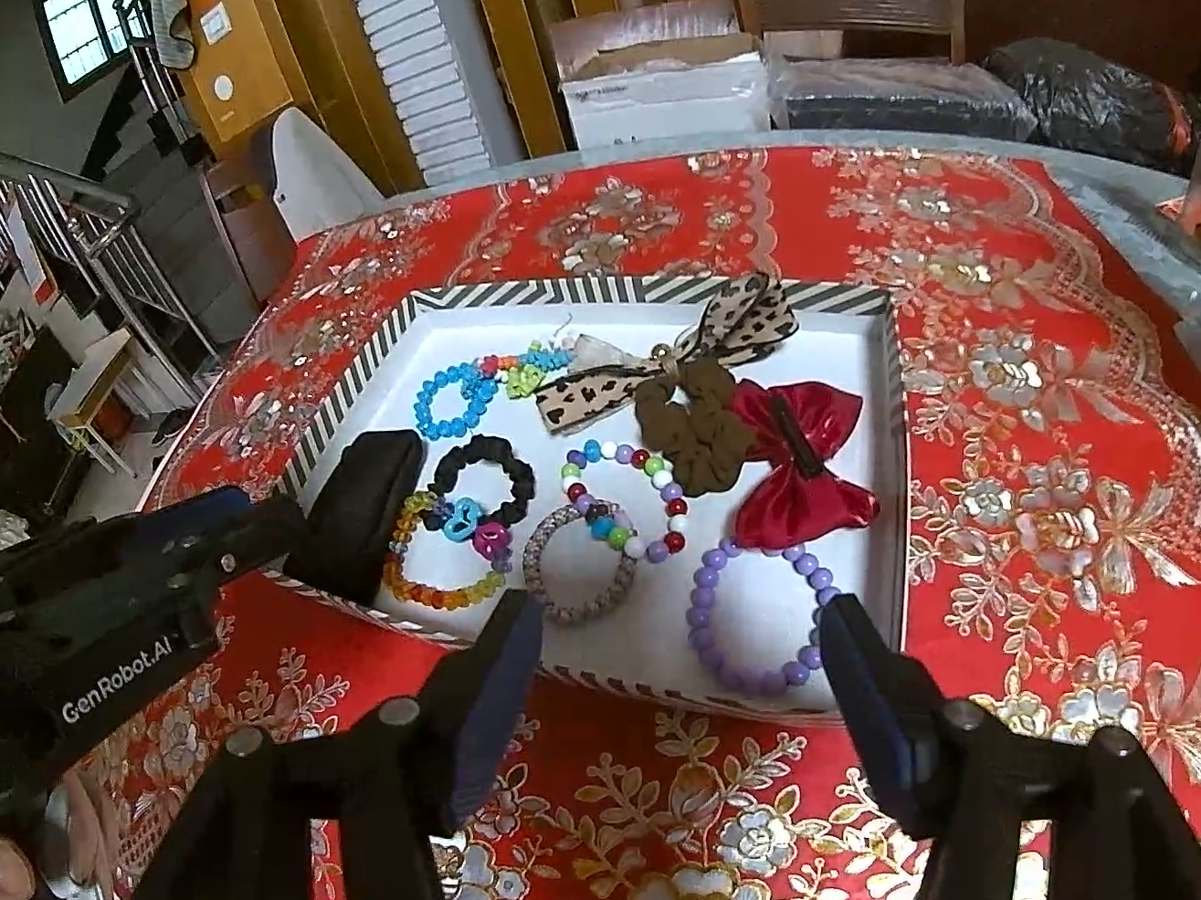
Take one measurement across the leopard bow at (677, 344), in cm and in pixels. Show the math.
Real span ~ 13.9 cm
Endpoints: (536, 399), (787, 303)
Apparent span = sqrt((787 - 536)**2 + (399 - 303)**2) = 269 px
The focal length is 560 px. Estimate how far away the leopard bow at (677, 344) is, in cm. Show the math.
Depth = focal length * real span / apparent span = 560 * 13.9 / 269 = 28.9 cm
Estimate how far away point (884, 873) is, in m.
0.152
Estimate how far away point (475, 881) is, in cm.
16.8
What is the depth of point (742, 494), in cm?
26.1
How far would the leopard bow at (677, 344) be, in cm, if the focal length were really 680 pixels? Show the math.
Depth = focal length * real span / apparent span = 680 * 13.9 / 269 = 35.1 cm
